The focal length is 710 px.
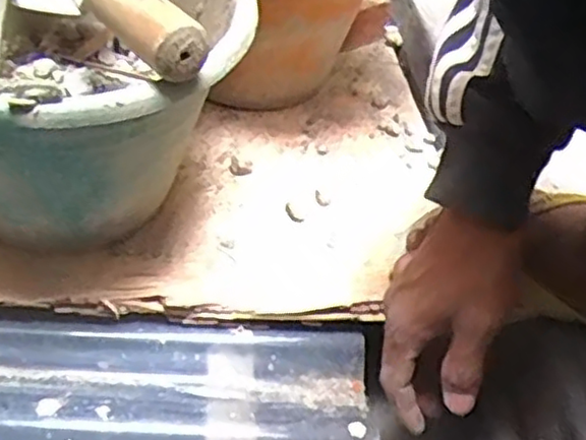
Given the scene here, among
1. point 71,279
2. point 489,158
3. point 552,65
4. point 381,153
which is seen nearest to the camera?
point 552,65

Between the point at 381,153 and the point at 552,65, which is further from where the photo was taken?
the point at 381,153

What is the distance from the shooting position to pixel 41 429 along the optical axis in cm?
43.1

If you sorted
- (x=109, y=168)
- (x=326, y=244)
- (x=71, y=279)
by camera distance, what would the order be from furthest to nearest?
1. (x=326, y=244)
2. (x=71, y=279)
3. (x=109, y=168)

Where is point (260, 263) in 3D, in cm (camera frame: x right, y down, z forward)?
(-2.4, 3.3, 53.1)

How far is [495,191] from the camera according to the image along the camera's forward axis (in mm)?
397

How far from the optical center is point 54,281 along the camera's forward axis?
49.4 centimetres

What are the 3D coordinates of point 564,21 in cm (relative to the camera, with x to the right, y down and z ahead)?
(11.2, -8.3, 30.8)

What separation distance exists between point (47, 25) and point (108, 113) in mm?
190

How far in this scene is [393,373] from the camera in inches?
17.09

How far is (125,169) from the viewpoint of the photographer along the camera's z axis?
0.454 metres

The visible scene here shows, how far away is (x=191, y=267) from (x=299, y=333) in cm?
9.2

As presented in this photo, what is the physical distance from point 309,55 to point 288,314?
0.951 feet

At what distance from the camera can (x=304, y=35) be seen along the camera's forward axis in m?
0.658

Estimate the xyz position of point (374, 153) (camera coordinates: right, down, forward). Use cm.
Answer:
(7.4, -6.0, 65.8)

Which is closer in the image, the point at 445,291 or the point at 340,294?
the point at 445,291

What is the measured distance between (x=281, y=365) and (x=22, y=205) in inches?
8.24

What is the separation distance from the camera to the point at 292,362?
1.654ft

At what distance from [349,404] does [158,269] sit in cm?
16.4

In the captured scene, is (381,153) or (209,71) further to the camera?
(381,153)

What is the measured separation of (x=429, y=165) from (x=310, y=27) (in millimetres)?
166

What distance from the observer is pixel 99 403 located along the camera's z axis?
45.2 cm

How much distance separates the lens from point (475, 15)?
42.5 cm
